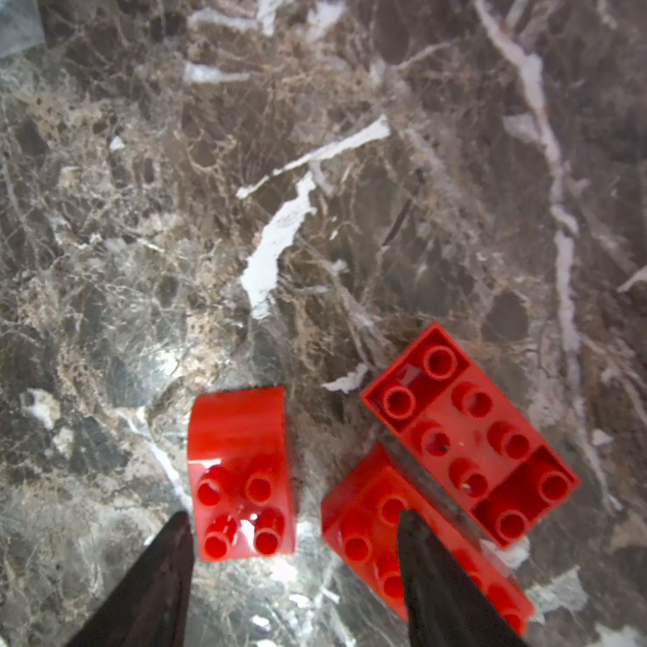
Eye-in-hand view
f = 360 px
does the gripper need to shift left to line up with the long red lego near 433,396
no
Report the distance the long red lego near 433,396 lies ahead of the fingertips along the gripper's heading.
approximately 1.1 inches
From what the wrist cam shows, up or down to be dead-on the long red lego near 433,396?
up
